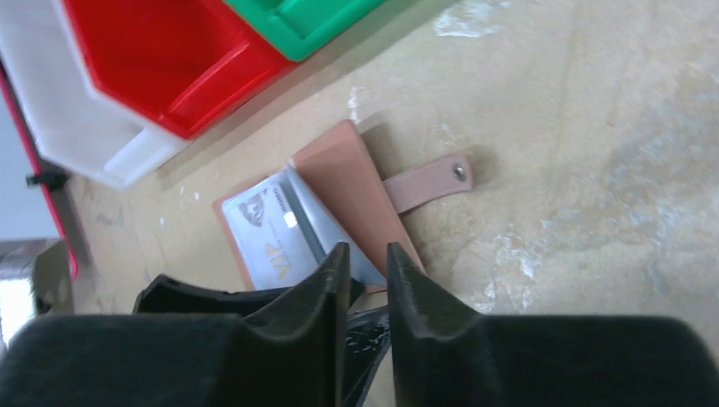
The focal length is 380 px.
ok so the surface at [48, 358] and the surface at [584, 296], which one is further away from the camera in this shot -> surface at [584, 296]
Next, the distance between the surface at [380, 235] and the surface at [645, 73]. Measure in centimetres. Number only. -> 15.1
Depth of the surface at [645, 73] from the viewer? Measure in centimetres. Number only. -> 15.6
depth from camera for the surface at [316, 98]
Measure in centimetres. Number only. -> 25.3
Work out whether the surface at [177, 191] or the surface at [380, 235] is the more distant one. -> surface at [177, 191]
